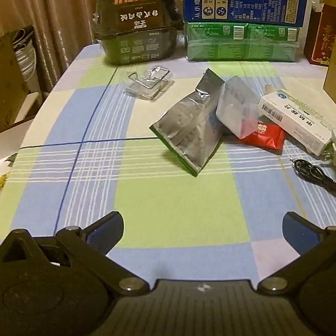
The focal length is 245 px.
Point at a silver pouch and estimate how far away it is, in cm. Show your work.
Pixel: (187, 133)
Endpoints: (179, 100), (221, 141)
Size in the image = √((221 − 179)² + (141 − 100)²) = 59 px
Real size ≈ 7.9 cm
Distance = focal length × real size ÷ size in the image = 245 × 7.9 ÷ 59 = 32.8 cm
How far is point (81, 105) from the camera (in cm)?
40.6
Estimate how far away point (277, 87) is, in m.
0.453
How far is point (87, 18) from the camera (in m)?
1.187
